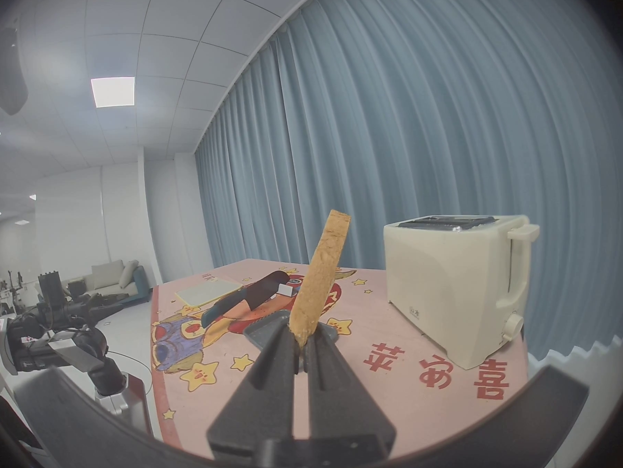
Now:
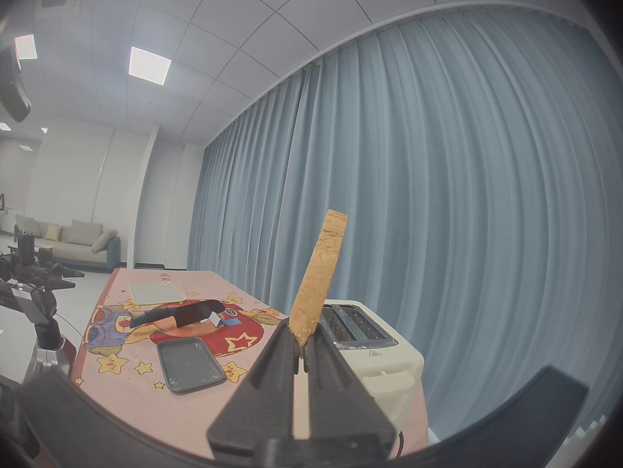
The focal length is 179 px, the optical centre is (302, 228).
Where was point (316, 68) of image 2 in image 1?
[284, 35]
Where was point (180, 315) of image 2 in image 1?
[250, 296]
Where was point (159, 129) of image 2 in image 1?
[144, 150]
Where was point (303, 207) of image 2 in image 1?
[318, 170]
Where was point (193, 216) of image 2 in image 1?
[205, 222]
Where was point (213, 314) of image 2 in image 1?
[281, 286]
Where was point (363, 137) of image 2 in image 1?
[358, 85]
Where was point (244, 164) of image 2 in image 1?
[241, 151]
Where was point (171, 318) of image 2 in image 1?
[242, 302]
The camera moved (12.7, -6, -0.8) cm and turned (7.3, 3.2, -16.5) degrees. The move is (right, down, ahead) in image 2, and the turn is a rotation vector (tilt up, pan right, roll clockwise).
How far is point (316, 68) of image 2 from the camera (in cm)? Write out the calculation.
In image 1: (284, 35)
Lens distortion: too large to triangulate
Depth ~ 144.7 cm
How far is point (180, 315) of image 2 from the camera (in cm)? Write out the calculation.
In image 1: (250, 296)
Lens distortion: too large to triangulate
Depth ~ 38.8 cm
